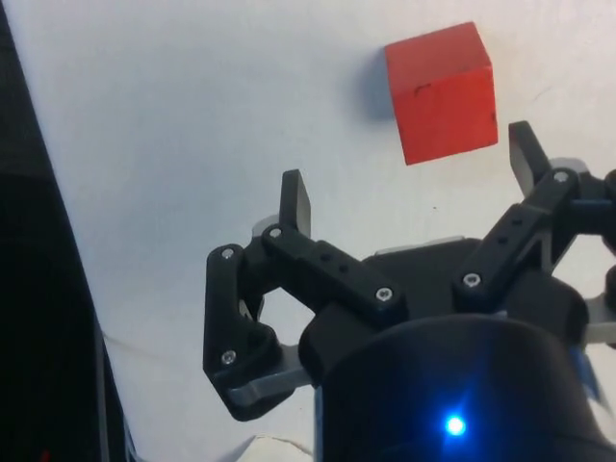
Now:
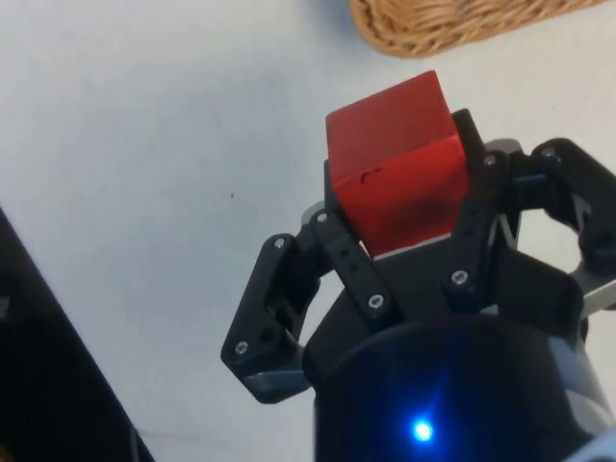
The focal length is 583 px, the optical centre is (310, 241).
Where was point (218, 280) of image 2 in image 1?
[272, 111]
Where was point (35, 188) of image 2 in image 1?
out of view
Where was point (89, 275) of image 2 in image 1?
[90, 61]
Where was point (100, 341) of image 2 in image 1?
[79, 168]
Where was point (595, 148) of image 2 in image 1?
out of view
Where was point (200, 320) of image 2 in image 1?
[228, 167]
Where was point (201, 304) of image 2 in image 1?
[238, 143]
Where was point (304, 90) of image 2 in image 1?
out of view
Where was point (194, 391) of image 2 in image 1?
[188, 264]
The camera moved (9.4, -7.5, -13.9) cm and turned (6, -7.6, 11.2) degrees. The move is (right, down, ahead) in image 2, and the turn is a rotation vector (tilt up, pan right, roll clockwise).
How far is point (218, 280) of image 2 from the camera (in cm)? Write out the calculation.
In image 1: (272, 111)
Lens distortion: small
Corrected for the turn = (272, 111) rotated by (-6, 7.6, -11.2) degrees = (331, 176)
Disparity in x = 331 - 218 = 113 px
Pixels from centre = 331 - 310 = 21 px
Depth = (focal length × move right - pixels from centre × move ahead) / disparity = (583 × 9.4 - 21 × (-13.9)) / 113 = (5480.2 - (-291.9)) / 113 = 5772.1 / 113 = 51.1 cm
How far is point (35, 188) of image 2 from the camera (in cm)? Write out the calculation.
In image 1: out of view, so can't triangulate
Depth ≈ 44.9 cm
